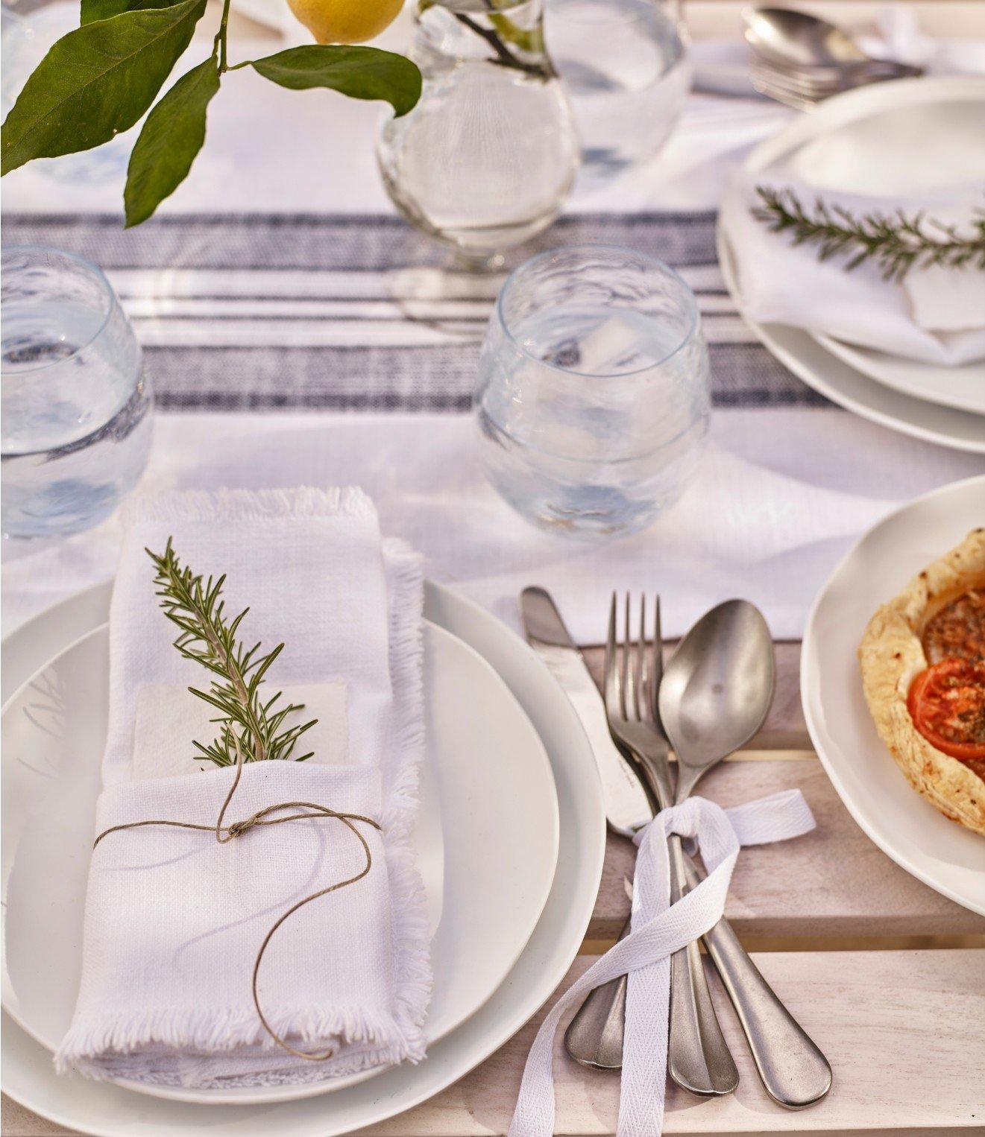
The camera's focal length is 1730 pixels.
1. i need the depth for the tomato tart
640 millimetres, roughly.
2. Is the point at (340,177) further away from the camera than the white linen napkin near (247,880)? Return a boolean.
True
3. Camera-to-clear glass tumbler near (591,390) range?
Its depth is about 663 millimetres.
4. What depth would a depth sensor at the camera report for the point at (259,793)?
Approximately 580 millimetres.
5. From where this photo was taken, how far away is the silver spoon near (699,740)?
The depth is 647 millimetres.
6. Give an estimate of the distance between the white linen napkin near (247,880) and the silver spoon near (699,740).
Somewhere around 181 millimetres.
